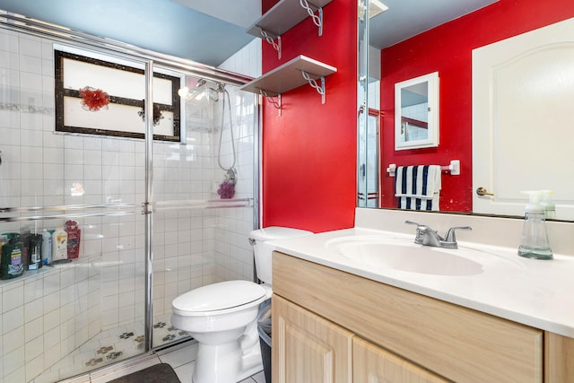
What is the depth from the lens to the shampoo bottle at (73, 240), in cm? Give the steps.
Edges: (72, 220), (75, 259)
Physical span across the view ≈ 23.8 cm
Span in the image = √((75 - 72)² + (259 - 220)²) = 39 px
Focal length ≈ 270 px
Depth = focal length · physical span / span in the image = 270 · 23.8 / 39 = 164.8 cm
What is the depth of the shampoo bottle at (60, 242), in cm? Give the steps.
Edges: (60, 227), (59, 260)
Physical span across the view ≈ 19.7 cm
Span in the image = √((60 - 59)² + (260 - 227)²) = 33 px
Depth = focal length · physical span / span in the image = 270 · 19.7 / 33 = 161.2 cm
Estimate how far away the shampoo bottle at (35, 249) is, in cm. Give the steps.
Edges: (34, 233), (34, 270)
Physical span across the view ≈ 20.5 cm
Span in the image = 270 - 233 = 37 px
Depth = focal length · physical span / span in the image = 270 · 20.5 / 37 = 149.6 cm
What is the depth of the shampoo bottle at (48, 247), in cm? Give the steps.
Edges: (47, 229), (46, 265)
Physical span across the view ≈ 20.4 cm
Span in the image = √((47 - 46)² + (265 - 229)²) = 36 px
Depth = focal length · physical span / span in the image = 270 · 20.4 / 36 = 153.0 cm
